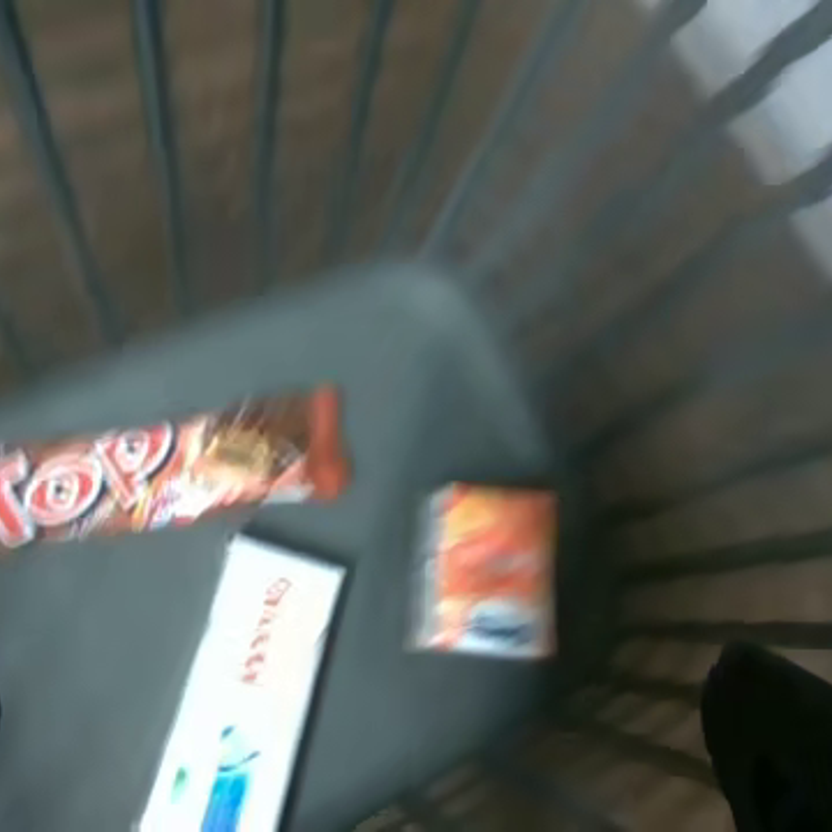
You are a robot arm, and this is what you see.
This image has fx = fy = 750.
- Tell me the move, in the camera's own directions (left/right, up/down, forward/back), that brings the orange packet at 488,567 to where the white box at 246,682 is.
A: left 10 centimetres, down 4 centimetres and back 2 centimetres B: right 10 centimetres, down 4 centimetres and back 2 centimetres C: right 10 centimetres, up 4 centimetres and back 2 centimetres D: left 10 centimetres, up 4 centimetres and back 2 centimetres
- A
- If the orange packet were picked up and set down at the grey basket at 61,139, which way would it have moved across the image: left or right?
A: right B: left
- B
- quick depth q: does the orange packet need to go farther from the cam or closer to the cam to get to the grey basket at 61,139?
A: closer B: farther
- A
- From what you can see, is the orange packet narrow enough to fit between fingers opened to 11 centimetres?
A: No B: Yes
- B
